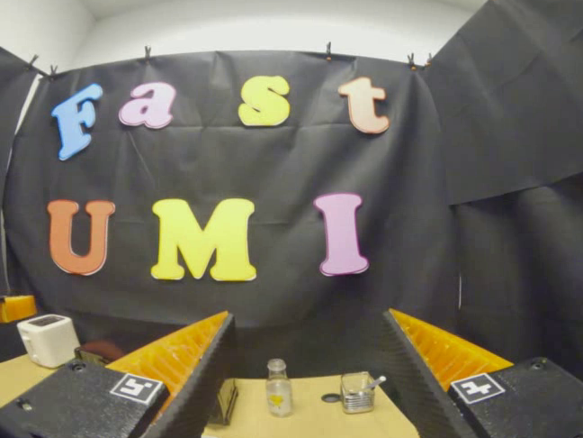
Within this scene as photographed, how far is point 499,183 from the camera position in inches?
28.18

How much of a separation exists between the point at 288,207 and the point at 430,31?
1.50 meters

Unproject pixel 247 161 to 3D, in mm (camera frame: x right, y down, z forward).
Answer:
(-156, -228, 997)

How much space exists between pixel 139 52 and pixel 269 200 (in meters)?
1.01

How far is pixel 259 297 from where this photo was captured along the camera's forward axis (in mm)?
929

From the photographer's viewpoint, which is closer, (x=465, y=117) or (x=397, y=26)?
(x=465, y=117)

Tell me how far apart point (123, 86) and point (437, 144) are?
1342 mm

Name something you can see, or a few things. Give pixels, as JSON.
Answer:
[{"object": "oven", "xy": [225, 403]}]

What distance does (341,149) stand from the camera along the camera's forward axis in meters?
1.03

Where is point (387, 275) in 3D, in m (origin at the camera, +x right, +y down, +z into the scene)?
(0.348, 0.237, 0.999)

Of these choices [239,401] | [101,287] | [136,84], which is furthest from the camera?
[136,84]

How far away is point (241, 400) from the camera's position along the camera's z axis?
65.9 cm

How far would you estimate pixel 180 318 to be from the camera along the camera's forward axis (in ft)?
2.88

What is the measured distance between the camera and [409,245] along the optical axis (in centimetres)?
100.9

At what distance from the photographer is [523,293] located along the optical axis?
2.007 feet

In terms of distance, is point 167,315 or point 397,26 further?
point 397,26

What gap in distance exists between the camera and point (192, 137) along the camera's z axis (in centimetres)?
97.8

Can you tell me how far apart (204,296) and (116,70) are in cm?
113.2
